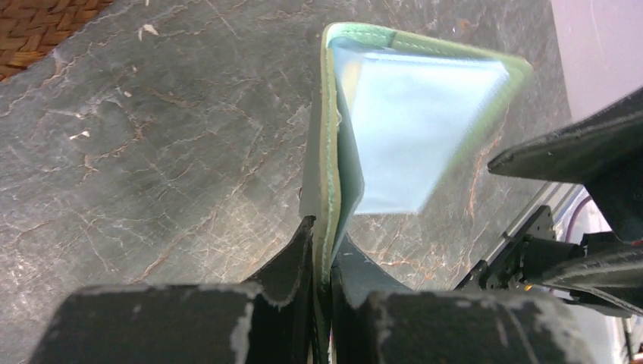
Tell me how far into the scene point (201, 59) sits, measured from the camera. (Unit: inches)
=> 8 inches
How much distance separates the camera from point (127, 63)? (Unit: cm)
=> 19 centimetres
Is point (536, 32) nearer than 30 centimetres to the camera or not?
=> No
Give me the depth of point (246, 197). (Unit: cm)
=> 23 centimetres
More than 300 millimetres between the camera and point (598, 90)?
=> Yes
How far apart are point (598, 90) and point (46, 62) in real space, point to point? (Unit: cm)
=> 71 centimetres
